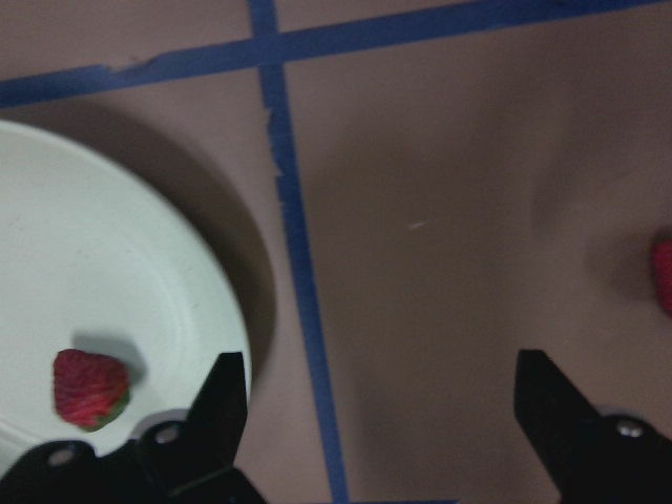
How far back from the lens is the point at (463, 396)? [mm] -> 232mm.
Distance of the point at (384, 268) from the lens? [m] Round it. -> 0.21m.
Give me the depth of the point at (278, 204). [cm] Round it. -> 20cm.
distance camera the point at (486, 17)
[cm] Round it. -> 16cm.
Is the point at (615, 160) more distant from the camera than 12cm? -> Yes.
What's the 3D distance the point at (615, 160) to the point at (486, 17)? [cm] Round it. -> 7cm.
